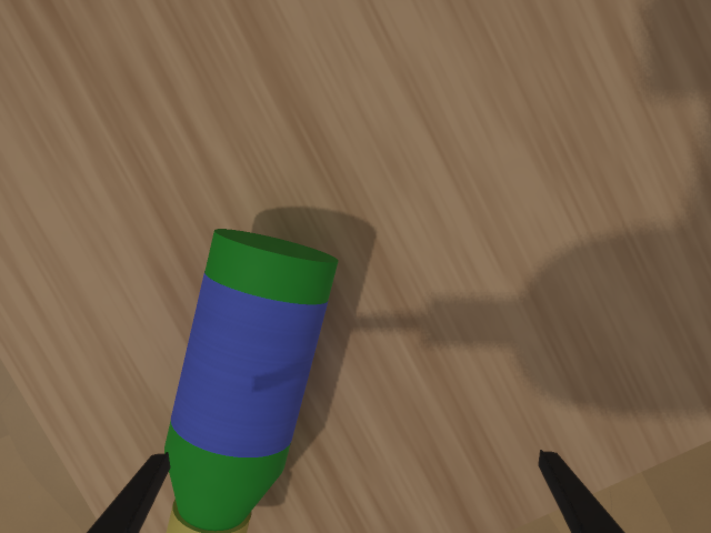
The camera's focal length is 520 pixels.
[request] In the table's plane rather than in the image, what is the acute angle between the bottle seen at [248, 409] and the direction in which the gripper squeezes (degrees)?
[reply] approximately 75°
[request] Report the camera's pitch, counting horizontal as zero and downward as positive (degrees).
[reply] approximately 83°
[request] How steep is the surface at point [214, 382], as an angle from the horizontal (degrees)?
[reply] approximately 15°
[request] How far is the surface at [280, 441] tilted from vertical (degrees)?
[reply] approximately 29°
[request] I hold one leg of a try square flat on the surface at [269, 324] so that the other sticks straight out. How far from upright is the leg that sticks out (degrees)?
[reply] approximately 18°
